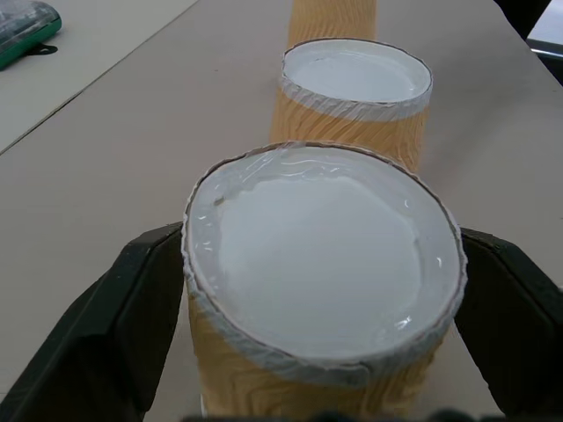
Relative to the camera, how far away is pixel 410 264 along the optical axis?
6.9cm

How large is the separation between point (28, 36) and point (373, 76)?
0.36 m

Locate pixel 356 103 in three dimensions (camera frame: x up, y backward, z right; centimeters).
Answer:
(3.3, -10.4, 2.2)

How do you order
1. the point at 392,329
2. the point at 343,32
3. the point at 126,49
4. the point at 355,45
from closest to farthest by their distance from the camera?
the point at 392,329
the point at 355,45
the point at 343,32
the point at 126,49

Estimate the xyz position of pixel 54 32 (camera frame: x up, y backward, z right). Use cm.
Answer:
(19.1, -35.8, -23.9)

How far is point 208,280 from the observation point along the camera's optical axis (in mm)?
61

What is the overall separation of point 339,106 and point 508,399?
0.08m

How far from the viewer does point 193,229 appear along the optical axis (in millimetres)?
68

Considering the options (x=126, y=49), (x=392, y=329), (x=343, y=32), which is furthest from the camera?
(x=126, y=49)

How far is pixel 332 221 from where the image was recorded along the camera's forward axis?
0.07 meters

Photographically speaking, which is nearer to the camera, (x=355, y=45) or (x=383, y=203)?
(x=383, y=203)

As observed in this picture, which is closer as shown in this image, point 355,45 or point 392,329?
point 392,329

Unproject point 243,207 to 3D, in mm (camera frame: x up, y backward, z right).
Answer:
(1, -75, -8)

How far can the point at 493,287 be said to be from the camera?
0.233 ft

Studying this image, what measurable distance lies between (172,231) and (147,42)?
1.129ft

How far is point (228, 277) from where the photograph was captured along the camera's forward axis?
0.06m

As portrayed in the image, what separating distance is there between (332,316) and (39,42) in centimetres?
42.2

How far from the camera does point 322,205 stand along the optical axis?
7.7cm

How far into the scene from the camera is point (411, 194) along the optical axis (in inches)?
3.04

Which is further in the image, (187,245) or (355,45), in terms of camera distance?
(355,45)

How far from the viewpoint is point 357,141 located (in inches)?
4.40

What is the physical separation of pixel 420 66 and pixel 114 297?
0.12 metres
